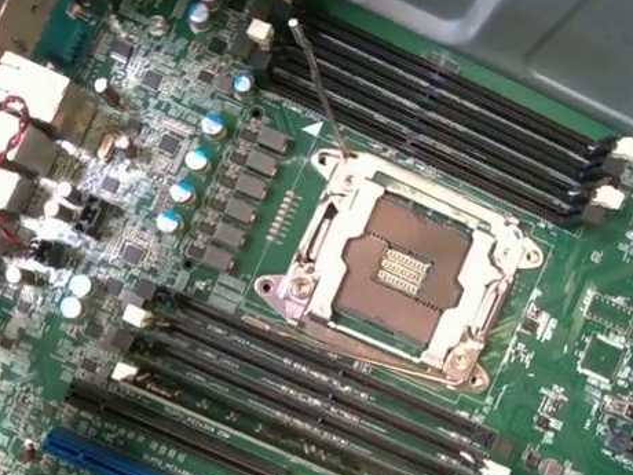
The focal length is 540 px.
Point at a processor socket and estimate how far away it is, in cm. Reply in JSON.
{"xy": [402, 255], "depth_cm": 22.0}
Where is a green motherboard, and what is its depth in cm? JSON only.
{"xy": [603, 361], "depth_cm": 22.5}
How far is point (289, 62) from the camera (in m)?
0.21
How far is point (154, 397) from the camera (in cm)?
21.3
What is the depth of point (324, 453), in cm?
21.8
